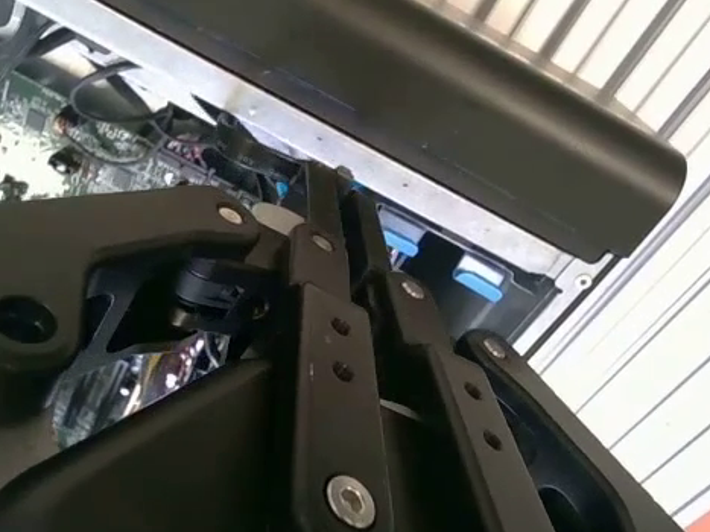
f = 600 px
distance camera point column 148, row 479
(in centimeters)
approx. 6.6 centimeters

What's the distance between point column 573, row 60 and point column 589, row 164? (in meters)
approx. 0.162 meters

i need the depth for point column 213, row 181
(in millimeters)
approx. 344 millimeters

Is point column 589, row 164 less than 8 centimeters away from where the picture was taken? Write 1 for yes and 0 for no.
0

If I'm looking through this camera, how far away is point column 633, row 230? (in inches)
approx. 6.9 inches

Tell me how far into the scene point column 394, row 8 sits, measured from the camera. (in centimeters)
approx. 15.7 centimeters

